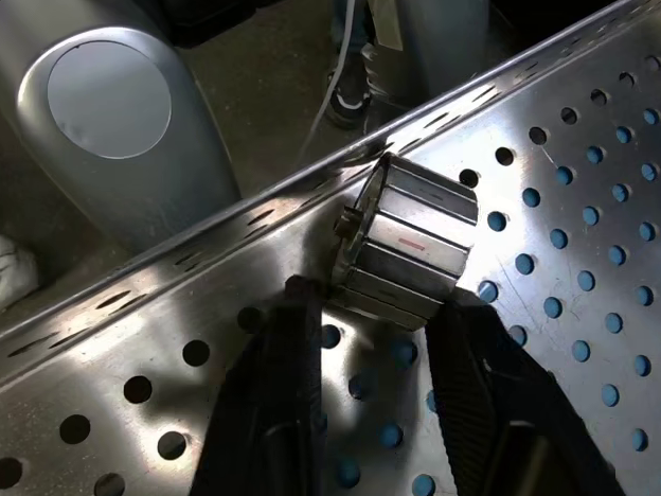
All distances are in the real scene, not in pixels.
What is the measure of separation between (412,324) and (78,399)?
3.12 inches

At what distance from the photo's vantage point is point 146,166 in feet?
0.650

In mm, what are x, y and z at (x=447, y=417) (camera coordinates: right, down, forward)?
(23, 33, 80)

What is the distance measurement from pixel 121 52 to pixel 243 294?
0.449 feet

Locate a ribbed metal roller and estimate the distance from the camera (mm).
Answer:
(407, 249), 85 mm

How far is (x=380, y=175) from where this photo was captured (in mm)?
90

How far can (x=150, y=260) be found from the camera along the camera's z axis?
0.264 feet

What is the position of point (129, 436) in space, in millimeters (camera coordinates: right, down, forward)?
(-47, 44, 93)

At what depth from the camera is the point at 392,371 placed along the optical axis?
0.107m

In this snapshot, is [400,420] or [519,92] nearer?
[400,420]

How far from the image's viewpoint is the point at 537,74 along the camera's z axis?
13.6 centimetres

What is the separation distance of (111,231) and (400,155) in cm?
17.5

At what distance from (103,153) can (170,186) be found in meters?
0.034

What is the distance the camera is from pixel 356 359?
10.6 cm

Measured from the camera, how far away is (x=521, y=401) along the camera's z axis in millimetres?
63

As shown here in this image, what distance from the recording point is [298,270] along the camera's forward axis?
0.108 metres

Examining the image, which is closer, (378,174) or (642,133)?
(378,174)

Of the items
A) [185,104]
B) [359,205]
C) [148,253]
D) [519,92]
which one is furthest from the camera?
[185,104]
